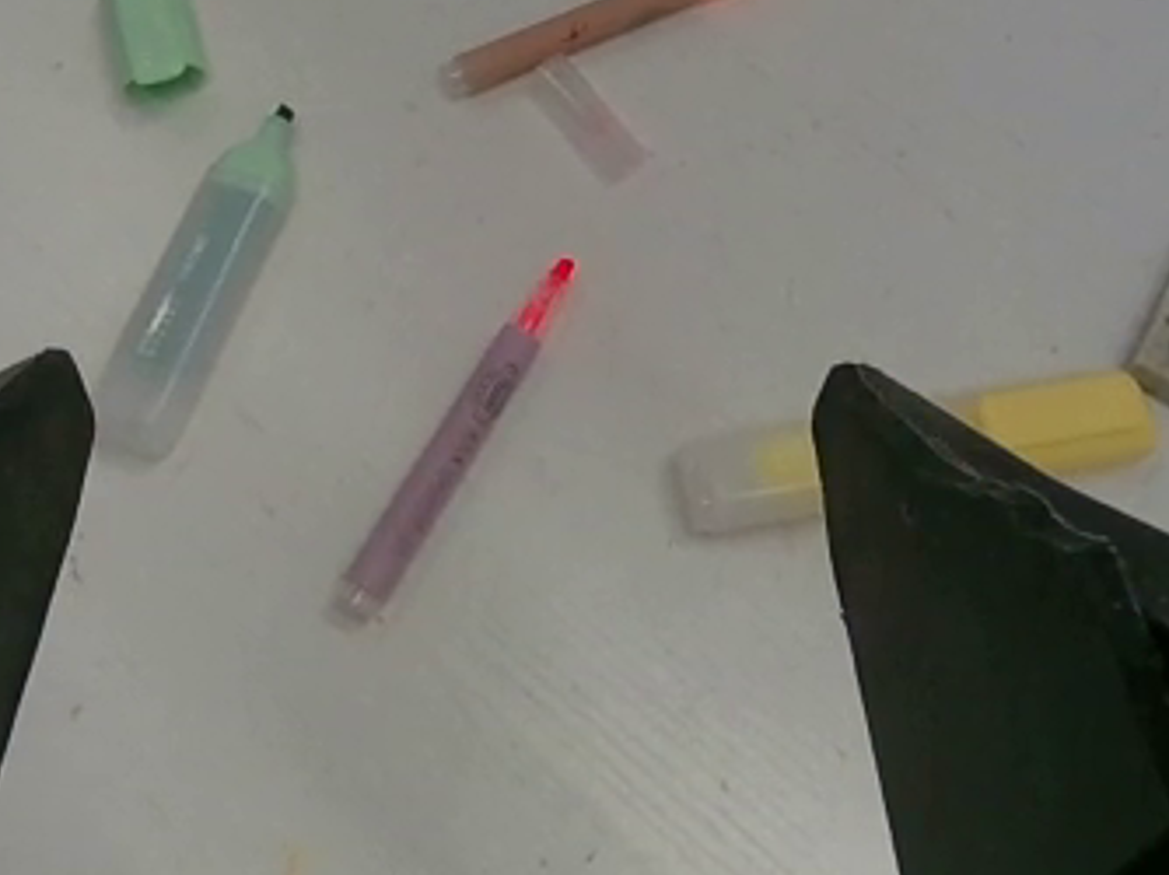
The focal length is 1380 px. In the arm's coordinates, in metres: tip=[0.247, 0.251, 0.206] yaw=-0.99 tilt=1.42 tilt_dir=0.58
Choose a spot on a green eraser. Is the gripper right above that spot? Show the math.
Green eraser: pixel (152, 29)
Where the gripper would land: (475, 738)
Gap right in the picture ≈ -0.094 m
Gap up in the picture ≈ 0.185 m
Picture right, in the arm's axes = (cos(yaw), sin(yaw)) = (cos(-0.99), sin(-0.99)) = (0.549, -0.836)
Picture up, in the arm's axes = (-sin(yaw), cos(yaw)) = (0.836, 0.549)
Move = gap right × picture right + gap up × picture up = -0.094 × (0.549, -0.836) + 0.185 × (0.836, 0.549) = (0.103, 0.180) m
Target = tip + move = (0.247, 0.251) + (0.103, 0.180) = (0.350, 0.431) m
Distance to move = √(0.103² + 0.180²) = 0.207 m
Lined up (within 0.02 m)? 0.207 ≥ 0.02, so no
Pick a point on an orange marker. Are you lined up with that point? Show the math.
Orange marker: pixel (628, 8)
Where the gripper would land: (475, 738)
Gap right in the picture ≈ 0.040 m
Gap up in the picture ≈ 0.200 m
Picture right, in the arm's axes = (cos(yaw), sin(yaw)) = (cos(-0.99), sin(-0.99)) = (0.549, -0.836)
Picture up, in the arm's axes = (-sin(yaw), cos(yaw)) = (0.836, 0.549)
Move = gap right × picture right + gap up × picture up = 0.040 × (0.549, -0.836) + 0.200 × (0.836, 0.549) = (0.189, 0.076) m
Target = tip + move = (0.247, 0.251) + (0.189, 0.076) = (0.436, 0.327) m
Distance to move = √(0.189² + 0.076²) = 0.204 m
Lined up (within 0.02 m)? 0.204 ≥ 0.02, so no
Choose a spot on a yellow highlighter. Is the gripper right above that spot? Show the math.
Yellow highlighter: pixel (1065, 425)
Where the gripper would land: (475, 738)
Gap right in the picture ≈ 0.142 m
Gap up in the picture ≈ 0.071 m
Picture right, in the arm's axes = (cos(yaw), sin(yaw)) = (cos(-0.99), sin(-0.99)) = (0.549, -0.836)
Picture up, in the arm's axes = (-sin(yaw), cos(yaw)) = (0.836, 0.549)
Move = gap right × picture right + gap up × picture up = 0.142 × (0.549, -0.836) + 0.071 × (0.836, 0.549) = (0.137, -0.080) m
Target = tip + move = (0.247, 0.251) + (0.137, -0.080) = (0.384, 0.171) m
Distance to move = √(0.137² + (-0.080)²) = 0.159 m
Lined up (within 0.02 m)? 0.159 ≥ 0.02, so no
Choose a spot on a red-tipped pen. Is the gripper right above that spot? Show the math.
Red-tipped pen: pixel (456, 439)
Where the gripper would land: (475, 738)
Gap right in the picture ≈ -0.006 m
Gap up in the picture ≈ 0.069 m
Picture right, in the arm's axes = (cos(yaw), sin(yaw)) = (cos(-0.99), sin(-0.99)) = (0.549, -0.836)
Picture up, in the arm's axes = (-sin(yaw), cos(yaw)) = (0.836, 0.549)
Move = gap right × picture right + gap up × picture up = -0.006 × (0.549, -0.836) + 0.069 × (0.836, 0.549) = (0.054, 0.043) m
Target = tip + move = (0.247, 0.251) + (0.054, 0.043) = (0.301, 0.294) m
Distance to move = √(0.054² + 0.043²) = 0.069 m
Lined up (within 0.02 m)? 0.069 ≥ 0.02, so no
